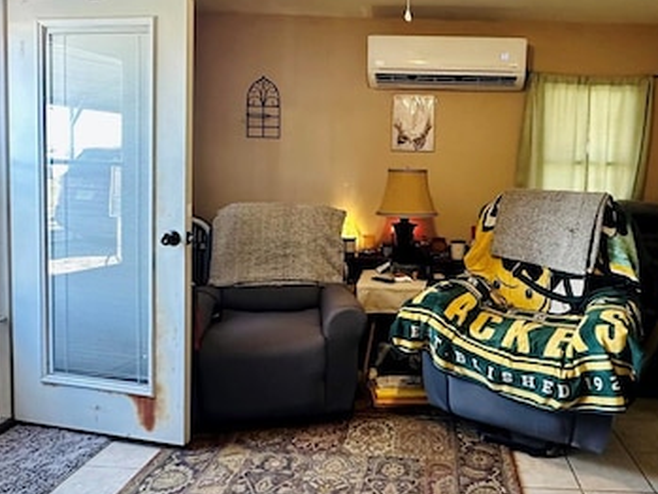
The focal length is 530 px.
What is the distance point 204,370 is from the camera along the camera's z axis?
100 inches

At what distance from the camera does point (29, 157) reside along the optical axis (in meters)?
2.56

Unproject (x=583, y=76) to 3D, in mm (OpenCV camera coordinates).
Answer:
(1668, -1116, 3179)

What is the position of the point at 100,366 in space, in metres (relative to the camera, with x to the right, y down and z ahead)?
(-0.98, 0.52, 2.63)

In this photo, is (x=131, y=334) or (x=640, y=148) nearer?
(x=131, y=334)

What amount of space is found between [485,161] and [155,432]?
241 centimetres

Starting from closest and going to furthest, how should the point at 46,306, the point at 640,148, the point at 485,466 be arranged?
the point at 485,466
the point at 46,306
the point at 640,148

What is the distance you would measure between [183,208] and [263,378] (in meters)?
0.83

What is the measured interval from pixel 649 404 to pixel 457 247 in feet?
4.53

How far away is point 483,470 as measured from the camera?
2192 millimetres

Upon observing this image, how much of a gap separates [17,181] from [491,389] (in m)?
2.26

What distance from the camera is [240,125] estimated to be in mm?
3651

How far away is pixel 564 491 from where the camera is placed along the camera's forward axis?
6.66 feet

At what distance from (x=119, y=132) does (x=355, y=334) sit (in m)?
1.37

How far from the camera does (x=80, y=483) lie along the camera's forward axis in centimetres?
227

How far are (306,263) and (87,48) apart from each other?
147 cm

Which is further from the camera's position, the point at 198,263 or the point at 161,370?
the point at 198,263

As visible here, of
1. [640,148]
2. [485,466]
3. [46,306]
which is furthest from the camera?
[640,148]

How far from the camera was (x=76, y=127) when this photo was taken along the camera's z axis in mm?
2521

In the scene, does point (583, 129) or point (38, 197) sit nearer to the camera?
point (38, 197)

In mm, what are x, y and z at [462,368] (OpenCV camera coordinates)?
(604, 532, 2333)

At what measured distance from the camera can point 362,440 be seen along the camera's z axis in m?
2.48

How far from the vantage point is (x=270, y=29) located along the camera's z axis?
3528 mm
